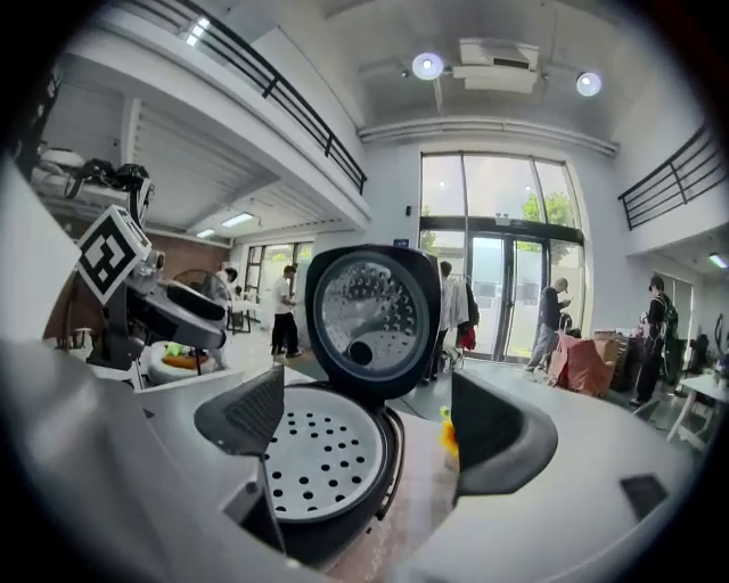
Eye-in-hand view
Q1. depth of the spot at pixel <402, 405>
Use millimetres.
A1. Its depth is about 1520mm.

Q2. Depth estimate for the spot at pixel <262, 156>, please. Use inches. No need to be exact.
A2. Close to 52in.

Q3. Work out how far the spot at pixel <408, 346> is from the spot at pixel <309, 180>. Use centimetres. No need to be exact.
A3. Approximately 226cm.

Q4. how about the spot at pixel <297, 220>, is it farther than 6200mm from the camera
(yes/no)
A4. no

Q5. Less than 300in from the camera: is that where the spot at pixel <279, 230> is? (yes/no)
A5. yes

